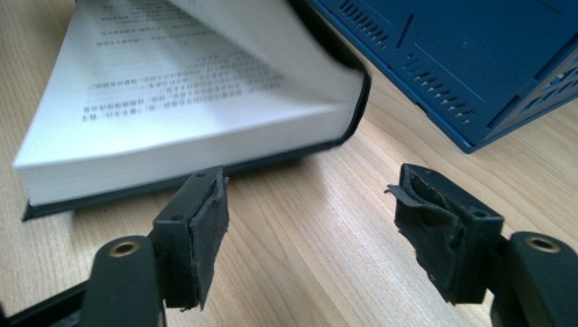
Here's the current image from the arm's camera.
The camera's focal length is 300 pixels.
Along the depth axis, the spot at column 533, row 183 lies beyond the spot at column 232, row 282 by 5 cm.
Measured from the camera, the farther of the spot at column 379, row 74 and the spot at column 480, row 164 is the spot at column 379, row 74.
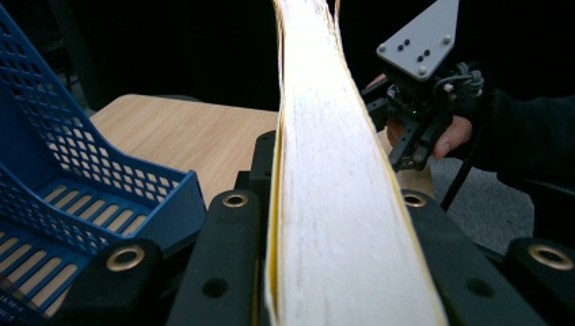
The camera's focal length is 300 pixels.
Along the depth axis, the spot at column 92, row 239 lies beyond the spot at column 206, row 234 by 21 cm.
Measured from the camera, the farther of the spot at column 58, row 21 and the spot at column 54, row 258 is the spot at column 58, row 21.
